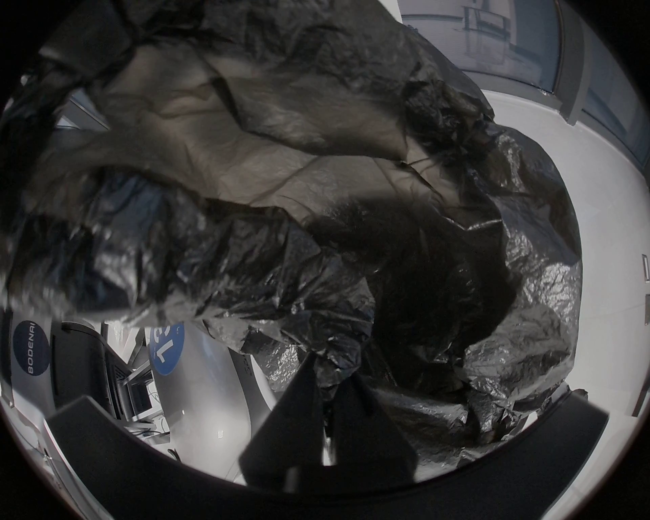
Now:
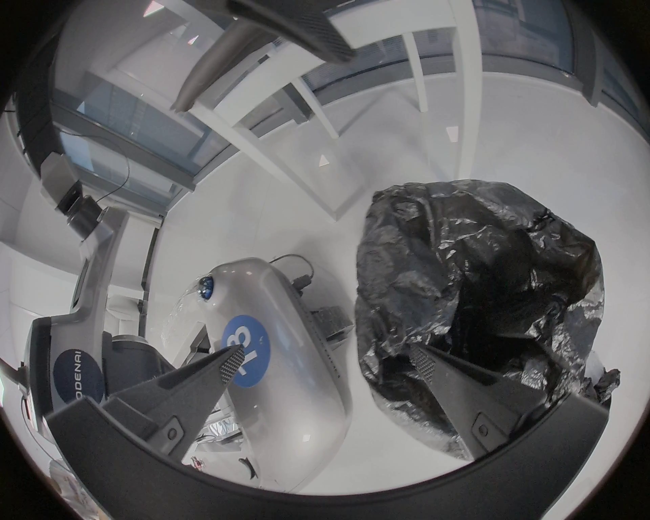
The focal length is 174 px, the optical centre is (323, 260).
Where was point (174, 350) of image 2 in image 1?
[123, 343]
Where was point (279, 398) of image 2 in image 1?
[186, 387]
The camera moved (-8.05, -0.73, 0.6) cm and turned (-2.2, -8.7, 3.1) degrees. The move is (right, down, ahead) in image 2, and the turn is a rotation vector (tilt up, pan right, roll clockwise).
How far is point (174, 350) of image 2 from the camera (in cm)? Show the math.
Match in image 1: (123, 343)
Lens distortion: too large to triangulate
Depth ≈ 37.8 cm
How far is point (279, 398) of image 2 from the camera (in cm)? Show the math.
Match in image 1: (186, 387)
Lens distortion: too large to triangulate
Depth ≈ 17.0 cm
